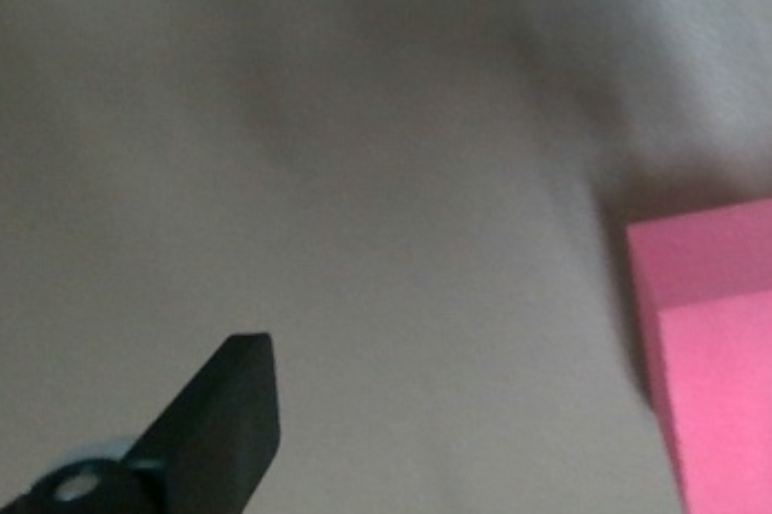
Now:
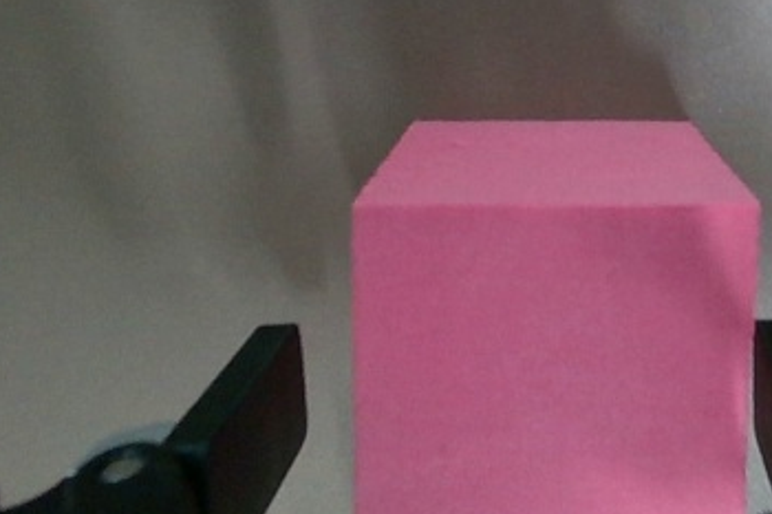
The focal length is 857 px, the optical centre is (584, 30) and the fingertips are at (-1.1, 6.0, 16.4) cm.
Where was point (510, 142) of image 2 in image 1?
[711, 235]
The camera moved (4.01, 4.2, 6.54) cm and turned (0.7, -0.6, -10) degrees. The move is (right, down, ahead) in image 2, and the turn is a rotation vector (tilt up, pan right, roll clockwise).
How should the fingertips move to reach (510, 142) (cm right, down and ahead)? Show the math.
Match in image 1: (711, 235)
Lens distortion: small
Corrected for the turn = (711, 235) rotated by (-0.7, 0.6, 10) degrees = (682, 266)
Parallax in x = 682 − 510 = 172 px
Pixels from centre = 682 − 584 = 98 px
Depth = (focal length × move right − pixels from centre × move ahead) ÷ parallax = (857 × 4.01 − 98 × 6.54) ÷ 172 = (3436.57 − 640.92) ÷ 172 = 2795.65 ÷ 172 = 16.3 cm
Right of the camera = (x − centre x) × depth ÷ focal length = (510 − 584) × 16.3 ÷ 857 = -1.4 cm
Down from the camera = (y − centre y) × depth ÷ focal length = (142 − 30) × 16.3 ÷ 857 = 2.1 cm
Offset = (right, down, depth) − fingertips = (-1.4, 2.1, 16.3) − (-1.1, 6.0, 16.4) = (-0.3, -3.9, -0.1) cm
Would closing now pinch that exact spot? no
